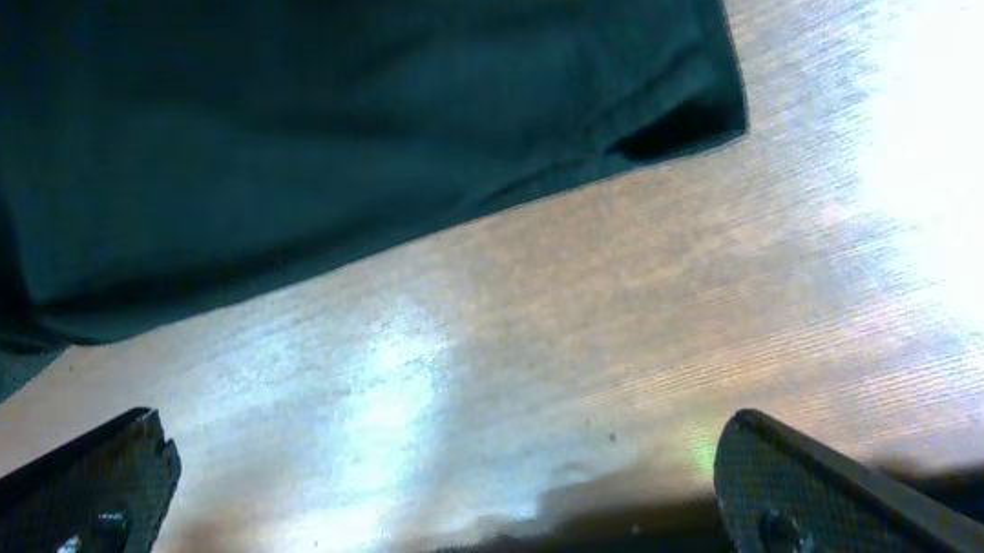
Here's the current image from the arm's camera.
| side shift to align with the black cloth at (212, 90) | 9 centimetres to the left. |
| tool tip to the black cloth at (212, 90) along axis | 16 centimetres. |
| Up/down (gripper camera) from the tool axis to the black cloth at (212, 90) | Up. |
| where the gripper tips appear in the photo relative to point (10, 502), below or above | Above. |
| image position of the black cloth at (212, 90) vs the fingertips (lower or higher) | Higher. |
